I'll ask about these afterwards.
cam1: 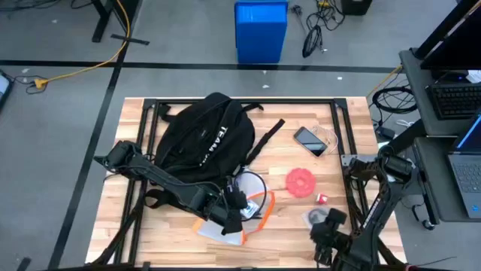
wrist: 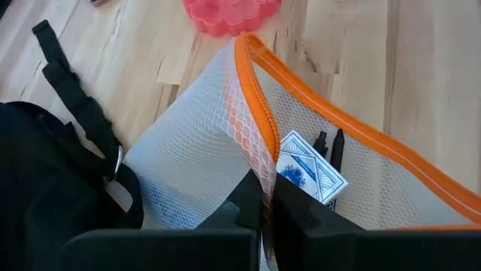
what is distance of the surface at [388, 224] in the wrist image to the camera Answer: around 203 mm
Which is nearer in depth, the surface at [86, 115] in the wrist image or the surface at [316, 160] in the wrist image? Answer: the surface at [316, 160] in the wrist image
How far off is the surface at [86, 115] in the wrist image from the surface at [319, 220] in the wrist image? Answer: around 308 mm
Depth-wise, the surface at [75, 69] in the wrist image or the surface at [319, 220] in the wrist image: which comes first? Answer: the surface at [319, 220] in the wrist image
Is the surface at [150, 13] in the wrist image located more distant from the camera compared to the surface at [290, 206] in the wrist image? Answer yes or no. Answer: yes
